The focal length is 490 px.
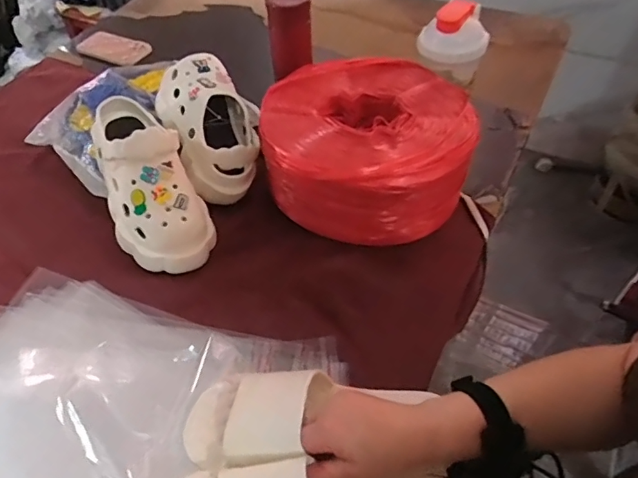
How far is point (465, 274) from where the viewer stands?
2.305ft

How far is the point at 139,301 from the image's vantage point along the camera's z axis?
631 millimetres

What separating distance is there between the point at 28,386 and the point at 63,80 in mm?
723

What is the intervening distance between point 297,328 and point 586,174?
5.783 feet

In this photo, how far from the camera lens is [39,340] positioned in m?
0.594

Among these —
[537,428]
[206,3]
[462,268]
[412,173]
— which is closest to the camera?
[537,428]

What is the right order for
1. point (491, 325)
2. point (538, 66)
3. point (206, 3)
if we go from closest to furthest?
point (538, 66) → point (206, 3) → point (491, 325)

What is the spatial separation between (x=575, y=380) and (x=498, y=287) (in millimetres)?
1218

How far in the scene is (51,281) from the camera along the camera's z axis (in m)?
0.652

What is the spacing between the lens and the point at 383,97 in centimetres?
71.2

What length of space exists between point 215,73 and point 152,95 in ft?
0.406

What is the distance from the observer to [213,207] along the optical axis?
730mm

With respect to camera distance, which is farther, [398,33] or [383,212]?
[398,33]

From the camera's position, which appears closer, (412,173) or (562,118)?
(412,173)

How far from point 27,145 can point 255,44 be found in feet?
2.421

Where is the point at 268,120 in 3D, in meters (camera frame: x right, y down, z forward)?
(-0.070, -0.164, 0.673)

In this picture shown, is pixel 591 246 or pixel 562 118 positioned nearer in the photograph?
pixel 591 246

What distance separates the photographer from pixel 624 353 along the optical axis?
46.2 centimetres

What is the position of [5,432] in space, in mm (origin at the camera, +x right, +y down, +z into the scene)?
(-353, 219, 525)

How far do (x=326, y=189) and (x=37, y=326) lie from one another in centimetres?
41.0

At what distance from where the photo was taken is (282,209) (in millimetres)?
719

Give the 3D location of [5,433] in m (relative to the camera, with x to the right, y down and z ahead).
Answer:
(-0.353, 0.219, 0.525)

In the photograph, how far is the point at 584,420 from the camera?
446 millimetres
